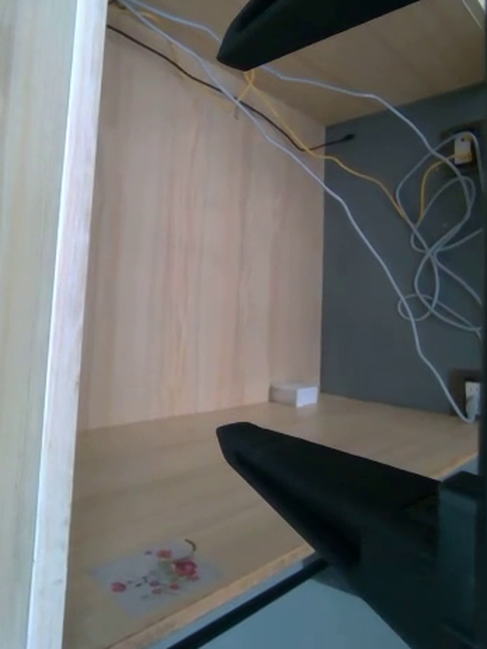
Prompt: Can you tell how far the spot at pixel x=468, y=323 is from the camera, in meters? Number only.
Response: 1.026

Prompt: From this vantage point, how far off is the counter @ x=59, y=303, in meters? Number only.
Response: 0.230

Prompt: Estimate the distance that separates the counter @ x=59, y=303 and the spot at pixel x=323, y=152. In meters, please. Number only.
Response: 1.135

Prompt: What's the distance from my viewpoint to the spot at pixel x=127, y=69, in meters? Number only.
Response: 0.813

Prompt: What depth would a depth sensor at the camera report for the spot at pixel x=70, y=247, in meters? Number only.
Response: 0.230

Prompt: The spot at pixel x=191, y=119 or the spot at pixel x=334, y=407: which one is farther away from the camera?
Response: spot at pixel x=334, y=407

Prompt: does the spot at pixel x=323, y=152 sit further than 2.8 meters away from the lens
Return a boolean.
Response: False

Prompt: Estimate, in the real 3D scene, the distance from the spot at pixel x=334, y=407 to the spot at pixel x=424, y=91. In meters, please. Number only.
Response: 0.750

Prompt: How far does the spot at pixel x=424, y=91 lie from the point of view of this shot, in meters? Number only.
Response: 1.047

